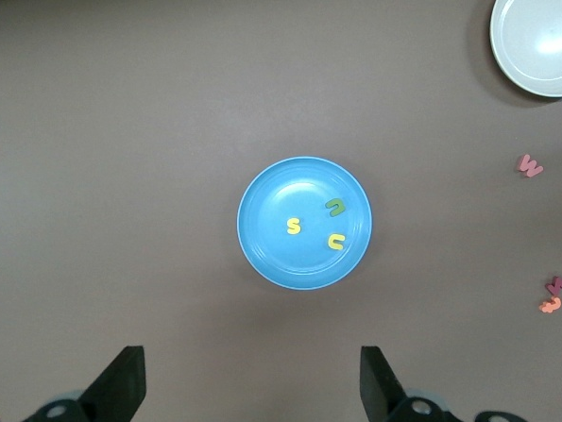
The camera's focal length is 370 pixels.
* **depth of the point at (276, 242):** 56cm
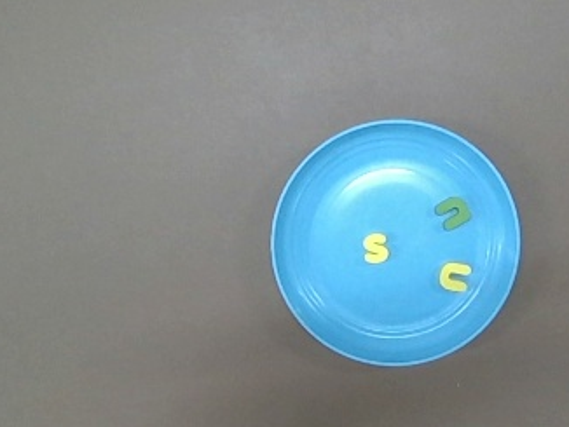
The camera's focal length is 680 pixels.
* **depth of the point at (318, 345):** 57cm
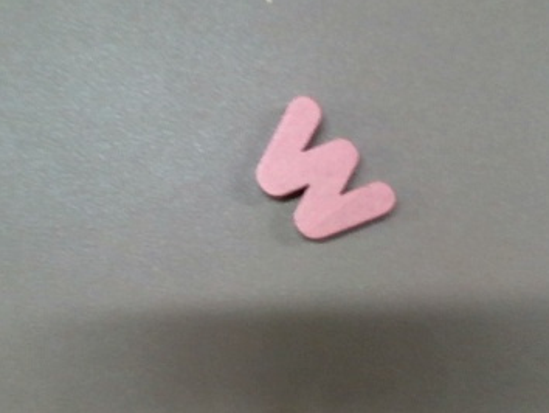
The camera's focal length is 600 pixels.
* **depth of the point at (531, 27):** 16cm
